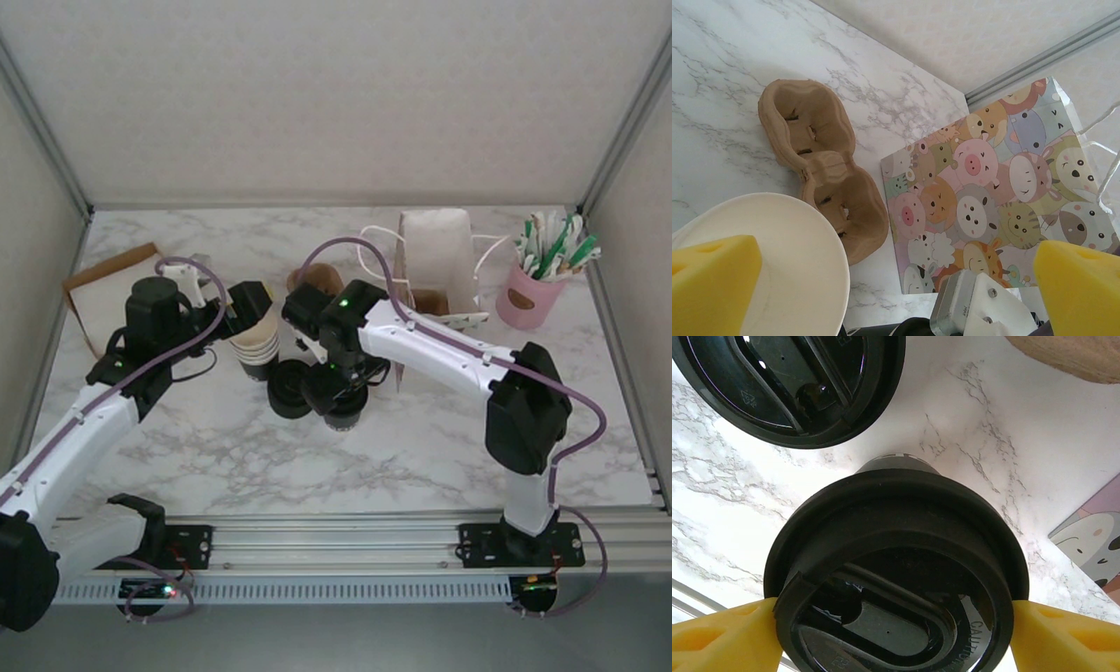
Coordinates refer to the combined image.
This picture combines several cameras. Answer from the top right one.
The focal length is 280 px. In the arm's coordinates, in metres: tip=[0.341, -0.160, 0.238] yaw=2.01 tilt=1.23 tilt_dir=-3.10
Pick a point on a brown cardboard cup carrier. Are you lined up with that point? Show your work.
Brown cardboard cup carrier: pixel (822, 169)
Spot straight below the gripper: (797, 273)
Error right in the picture ≈ 0.059 m
Error up in the picture ≈ 0.125 m
Picture right, in the arm's axes = (cos(yaw), sin(yaw)) = (cos(2.01), sin(2.01)) = (-0.425, 0.905)
Picture up, in the arm's axes = (-sin(yaw), cos(yaw)) = (-0.905, -0.425)
Move = error right × picture right + error up × picture up = 0.059 × (-0.425, 0.905) + 0.125 × (-0.905, -0.425) = (-0.138, 0.000) m
New position = tip + move = (0.341, -0.160) + (-0.138, 0.000) = (0.203, -0.160) m
Distance to move = √((-0.138)² + 0.000²) = 0.138 m
Lined up (within 0.02 m)? 0.138 ≥ 0.02, so no
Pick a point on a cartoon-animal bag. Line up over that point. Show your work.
Cartoon-animal bag: pixel (994, 190)
Spot straight below the gripper: (797, 273)
Error right in the picture ≈ 0.214 m
Error up in the picture ≈ 0.117 m
Picture right, in the arm's axes = (cos(yaw), sin(yaw)) = (cos(2.01), sin(2.01)) = (-0.425, 0.905)
Picture up, in the arm's axes = (-sin(yaw), cos(yaw)) = (-0.905, -0.425)
Move = error right × picture right + error up × picture up = 0.214 × (-0.425, 0.905) + 0.117 × (-0.905, -0.425) = (-0.197, 0.144) m
New position = tip + move = (0.341, -0.160) + (-0.197, 0.144) = (0.144, -0.016) m
Distance to move = √((-0.197)² + 0.144²) = 0.244 m
Lined up before the move (within 0.02 m)? 0.244 ≥ 0.02, so no
